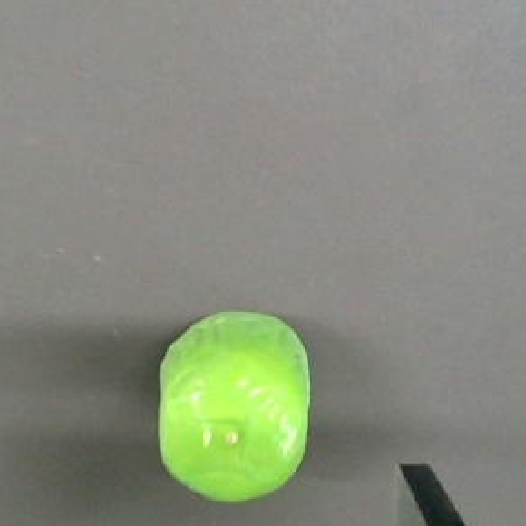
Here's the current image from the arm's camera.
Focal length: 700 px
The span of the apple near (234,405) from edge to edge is 6 cm.
